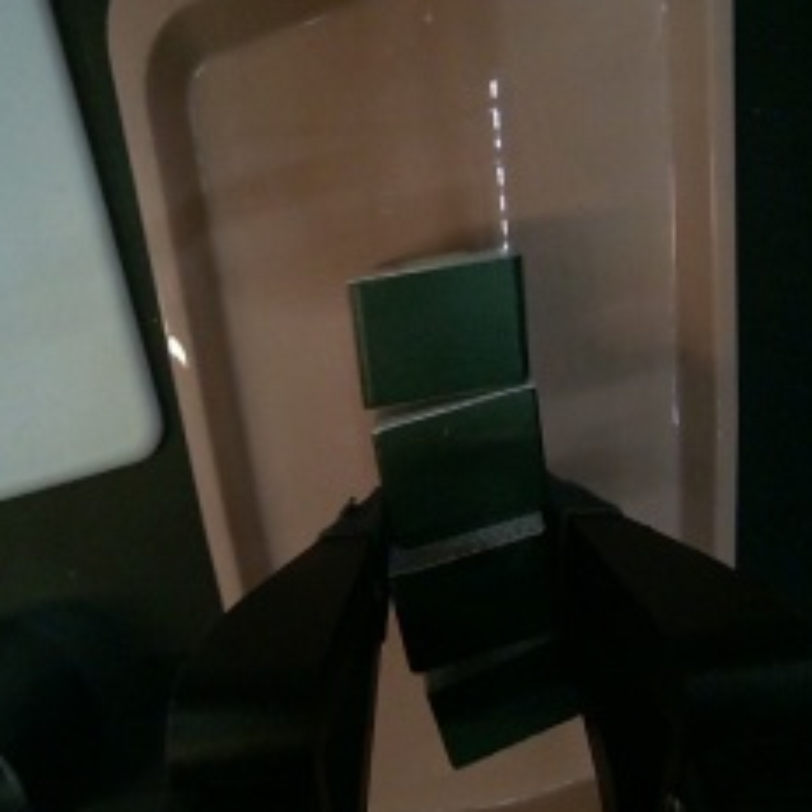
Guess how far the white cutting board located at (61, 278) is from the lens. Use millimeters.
It's 149 millimeters away.
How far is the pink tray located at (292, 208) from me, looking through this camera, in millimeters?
Estimated at 150 millimeters.
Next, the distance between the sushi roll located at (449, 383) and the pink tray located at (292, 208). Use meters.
Roughly 0.07 meters in a straight line.
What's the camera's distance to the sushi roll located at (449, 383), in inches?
Depth: 4 inches.
